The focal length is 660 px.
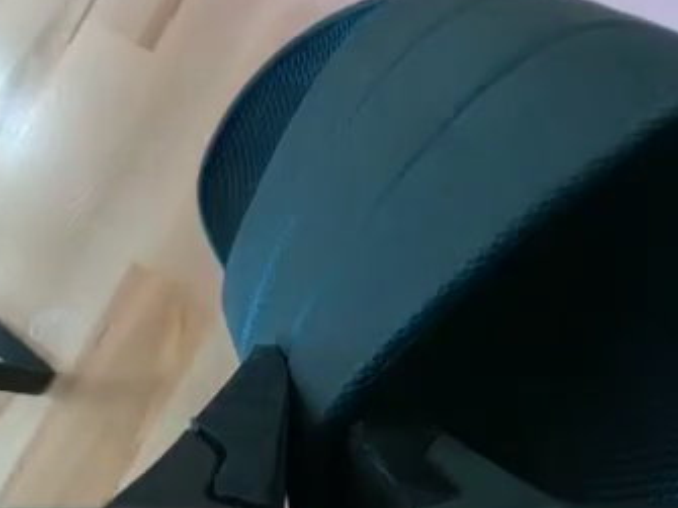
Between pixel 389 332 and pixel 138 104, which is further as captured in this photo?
pixel 138 104

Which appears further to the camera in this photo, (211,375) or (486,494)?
(211,375)

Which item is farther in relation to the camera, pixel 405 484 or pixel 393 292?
pixel 393 292

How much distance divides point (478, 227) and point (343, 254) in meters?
0.022

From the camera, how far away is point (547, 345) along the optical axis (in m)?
0.136

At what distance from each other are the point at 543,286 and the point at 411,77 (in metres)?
0.054

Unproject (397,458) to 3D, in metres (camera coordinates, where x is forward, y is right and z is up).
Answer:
(0.069, 0.006, -0.021)

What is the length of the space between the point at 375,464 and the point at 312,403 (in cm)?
2.0

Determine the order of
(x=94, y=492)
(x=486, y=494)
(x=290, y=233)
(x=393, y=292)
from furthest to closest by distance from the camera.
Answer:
1. (x=94, y=492)
2. (x=290, y=233)
3. (x=393, y=292)
4. (x=486, y=494)

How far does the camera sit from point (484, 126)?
8.8cm

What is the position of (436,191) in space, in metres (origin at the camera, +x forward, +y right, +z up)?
(0.088, 0.012, 0.008)

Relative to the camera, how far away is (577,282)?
13.4cm

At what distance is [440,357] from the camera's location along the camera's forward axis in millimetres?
131

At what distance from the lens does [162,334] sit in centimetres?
24.1

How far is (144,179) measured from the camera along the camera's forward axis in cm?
26.0

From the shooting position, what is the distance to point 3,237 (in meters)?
0.268

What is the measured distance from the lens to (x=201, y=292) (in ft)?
0.794

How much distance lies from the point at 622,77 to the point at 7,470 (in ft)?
0.817

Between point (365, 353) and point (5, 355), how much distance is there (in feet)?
0.723

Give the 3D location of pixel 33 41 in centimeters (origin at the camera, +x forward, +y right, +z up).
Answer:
(29.5, -14.6, 10.2)

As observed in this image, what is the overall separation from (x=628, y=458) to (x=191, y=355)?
0.151m

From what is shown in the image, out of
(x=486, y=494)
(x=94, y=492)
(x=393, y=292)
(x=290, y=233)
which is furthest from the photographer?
(x=94, y=492)

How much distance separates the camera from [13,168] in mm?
277
